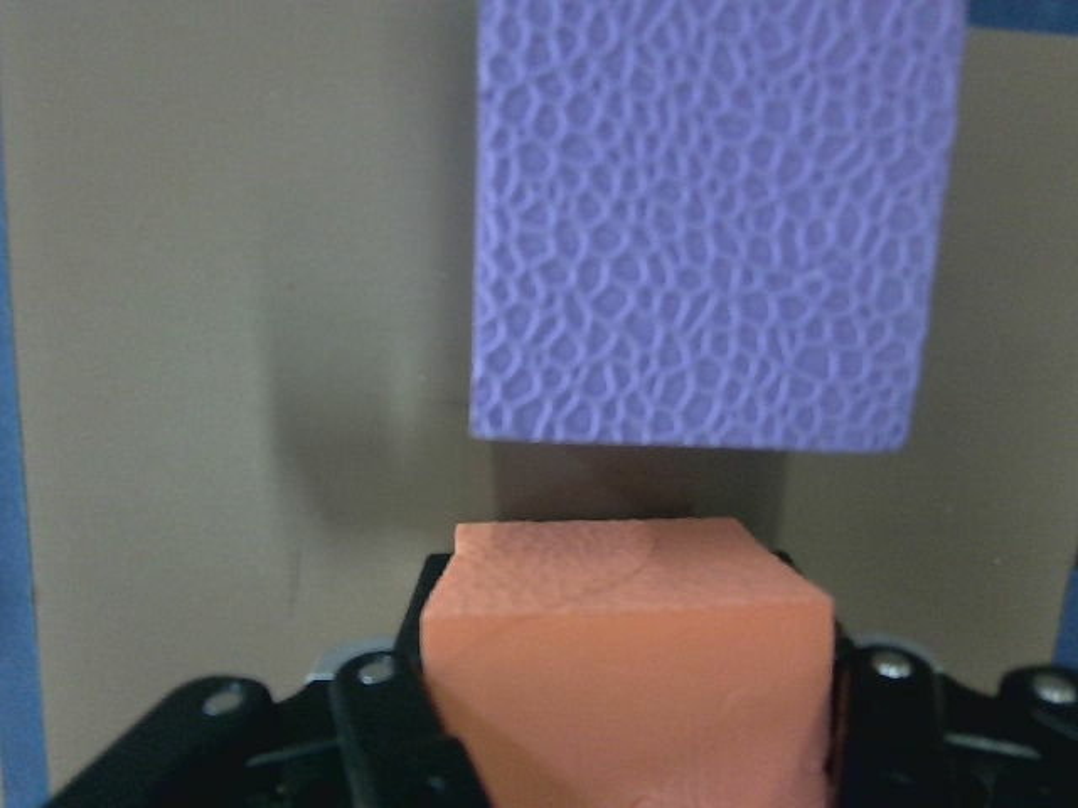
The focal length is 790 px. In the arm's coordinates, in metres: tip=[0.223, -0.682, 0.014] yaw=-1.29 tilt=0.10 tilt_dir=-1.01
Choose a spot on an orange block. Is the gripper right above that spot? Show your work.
Orange block: pixel (615, 664)
Going straight down, the gripper lands at: (609, 592)
Offset right in the image ≈ -0.005 m
Offset up in the image ≈ 0.009 m (as if seen from straight overhead; perspective puts the point's pixel below the landing spot)
Image right, in the arm's axes = (cos(yaw), sin(yaw)) = (cos(-1.29), sin(-1.29)) = (0.277, -0.961)
Image up, in the arm's axes = (-sin(yaw), cos(yaw)) = (0.961, 0.277)
Move = offset right · image right + offset up · image up = -0.005 · (0.277, -0.961) + 0.009 · (0.961, 0.277) = (0.007, 0.007) m
New position = tip + move = (0.223, -0.682) + (0.007, 0.007) = (0.230, -0.675) m
Length of the move = √(0.007² + 0.007²) = 0.010 m
Lined up (within 0.02 m)? 0.010 < 0.02, so yes
